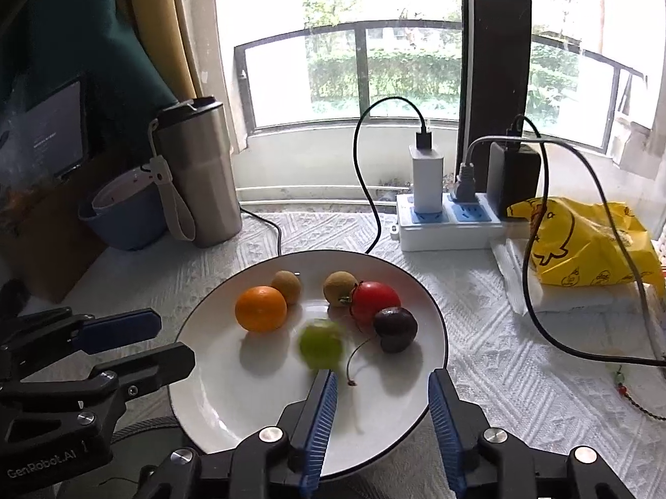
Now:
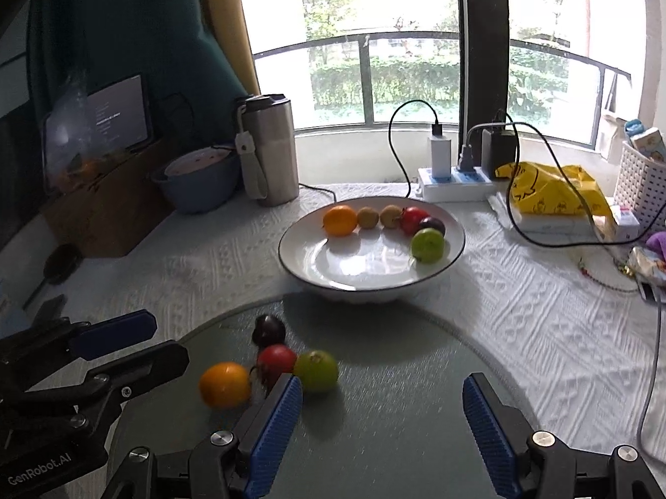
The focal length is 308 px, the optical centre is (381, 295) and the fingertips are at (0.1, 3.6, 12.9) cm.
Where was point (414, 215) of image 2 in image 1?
[371, 298]
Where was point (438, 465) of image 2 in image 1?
out of view
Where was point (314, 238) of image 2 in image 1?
[226, 331]
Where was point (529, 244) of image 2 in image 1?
[549, 344]
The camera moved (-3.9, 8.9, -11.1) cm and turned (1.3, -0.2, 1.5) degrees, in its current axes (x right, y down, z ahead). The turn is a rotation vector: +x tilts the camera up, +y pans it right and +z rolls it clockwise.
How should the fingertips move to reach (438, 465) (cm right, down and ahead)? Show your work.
Same point in image 1: out of view, so can't triangulate
Estimated depth ~ 15.4 cm
Right of the camera ~ 3.2 cm
Down from the camera ~ 9.7 cm
Offset = (right, down, depth) - fingertips = (3.2, 9.7, 15.4) - (0.1, 3.6, 12.9) = (3.1, 6.1, 2.5) cm
Would the fingertips close on that exact spot? no
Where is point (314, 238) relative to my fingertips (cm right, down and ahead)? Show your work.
Same point in image 1: (226, 331)
Lens distortion: significant, but it mostly cancels in the depth
Without the rotation = (226, 331) rotated by (-1.3, 0.2, -1.5) degrees = (228, 342)
Parallax in y = 342 - 238 = 104 px
Pixels from centre = 342 - 295 = 47 px
Depth = (focal length * move down - pixels from centre * move ahead) / parallax = (308 * 8.9 - 47 * (-11.1)) / 104 = (2741.2 - (-521.7)) / 104 = 3262.9 / 104 = 31.4 cm
Right of the camera ~ -7.1 cm
Down from the camera ~ -6.0 cm
Offset = (right, down, depth) - fingertips = (-7.1, -6.0, 31.4) - (0.1, 3.6, 12.9) = (-7.2, -9.6, 18.5) cm
Would the fingertips close on that exact spot? no
